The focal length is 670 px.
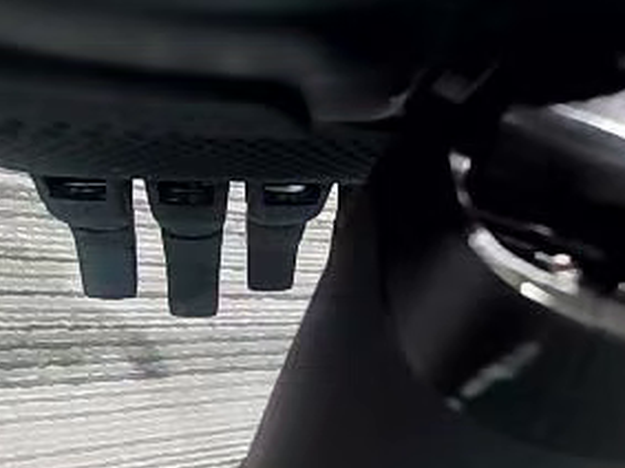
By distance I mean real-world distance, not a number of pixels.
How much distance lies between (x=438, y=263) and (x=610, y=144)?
0.061 ft

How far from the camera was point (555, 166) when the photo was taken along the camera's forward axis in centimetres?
6.1

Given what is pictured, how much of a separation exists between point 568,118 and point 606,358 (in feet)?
0.07

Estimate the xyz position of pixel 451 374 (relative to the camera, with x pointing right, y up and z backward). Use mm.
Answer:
(11, -11, -53)

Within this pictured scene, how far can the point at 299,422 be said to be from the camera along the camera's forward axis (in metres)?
0.07

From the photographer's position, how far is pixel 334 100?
6.1 cm

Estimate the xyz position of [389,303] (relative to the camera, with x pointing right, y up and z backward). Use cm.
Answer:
(0.6, -0.6, -5.6)

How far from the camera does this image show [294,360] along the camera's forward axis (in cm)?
7.1

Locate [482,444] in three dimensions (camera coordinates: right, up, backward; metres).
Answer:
(0.014, -0.017, -0.054)

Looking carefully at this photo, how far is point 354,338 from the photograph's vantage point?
6.0 centimetres

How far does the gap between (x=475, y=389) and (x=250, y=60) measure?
0.03 m

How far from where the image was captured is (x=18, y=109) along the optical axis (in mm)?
61

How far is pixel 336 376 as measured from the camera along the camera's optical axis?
62 mm

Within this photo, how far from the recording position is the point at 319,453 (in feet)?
0.21

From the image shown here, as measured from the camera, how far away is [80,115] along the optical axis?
2.48 inches
